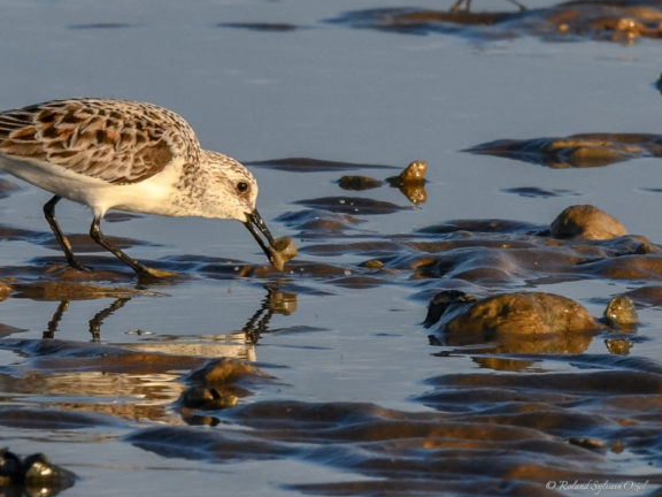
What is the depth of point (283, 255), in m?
11.328
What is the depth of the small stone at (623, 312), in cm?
978.1
